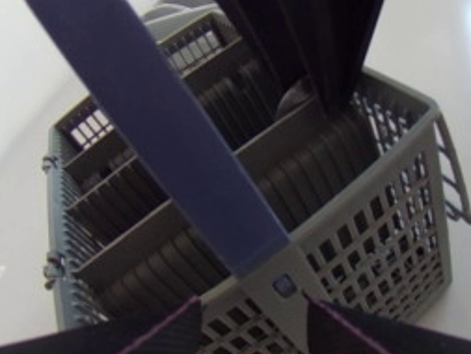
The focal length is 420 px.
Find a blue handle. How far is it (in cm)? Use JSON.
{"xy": [94, 27], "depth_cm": 7.6}
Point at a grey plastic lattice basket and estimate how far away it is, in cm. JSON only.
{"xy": [347, 194], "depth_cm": 13.0}
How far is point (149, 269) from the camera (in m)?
0.163
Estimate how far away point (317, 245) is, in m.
0.131
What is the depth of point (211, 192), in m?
0.101
